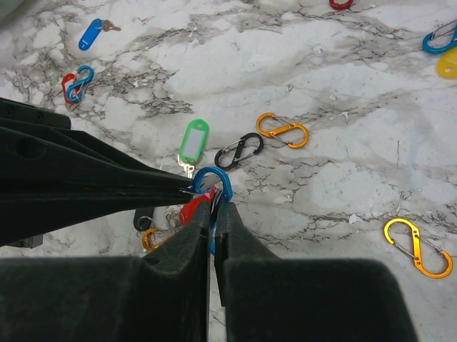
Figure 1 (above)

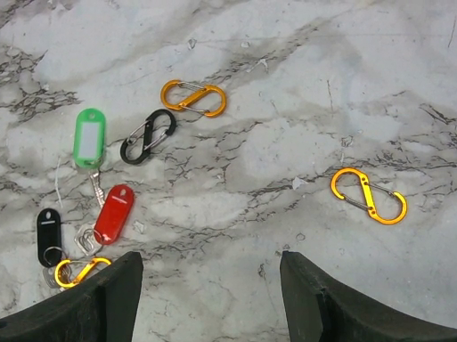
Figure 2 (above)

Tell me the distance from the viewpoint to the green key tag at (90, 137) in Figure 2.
Roughly 0.275 m.
